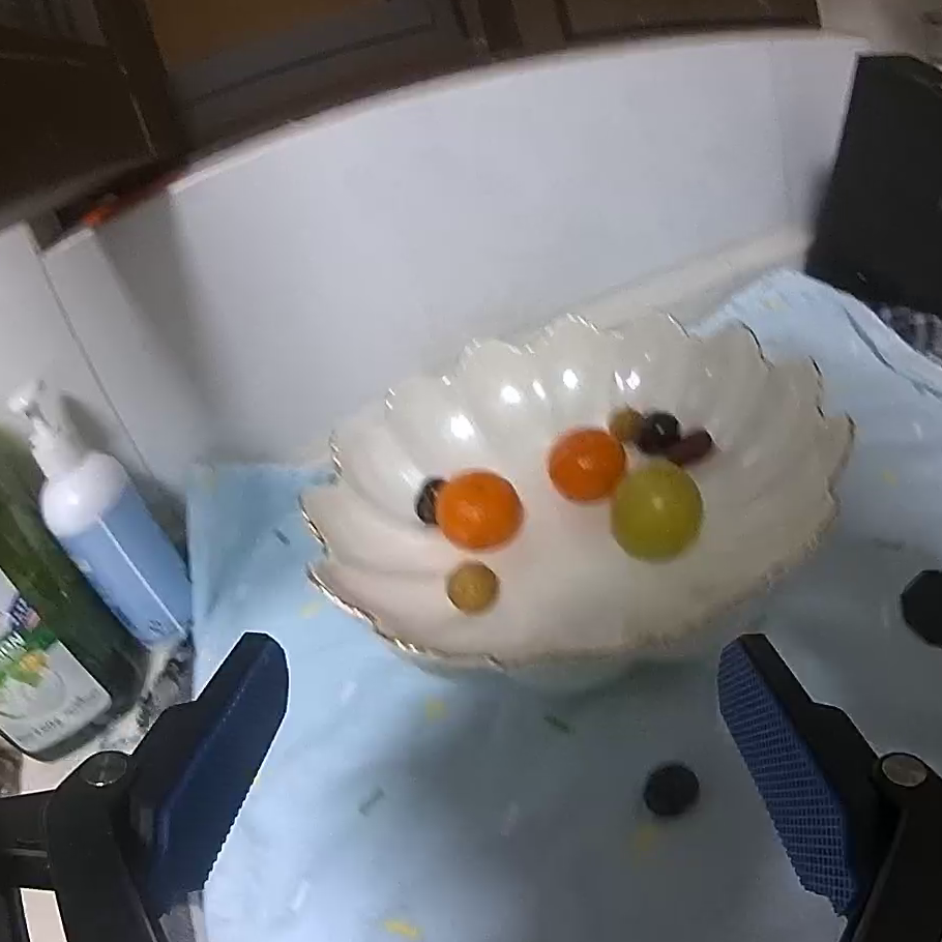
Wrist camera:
Q: Width of the yellow-green fruit at [654, 501] please. A rough figure will do. Use a full sentence.
A: The estimated width of the yellow-green fruit at [654, 501] is 5 centimeters.
Q: If you measured straight from the light blue cloth at [447, 904] to the yellow-green fruit at [654, 501] with a ruler, what would you get? A rough figure will do. Use a full sentence.
A: Taking depth into account, the light blue cloth at [447, 904] and the yellow-green fruit at [654, 501] are 21 centimeters apart.
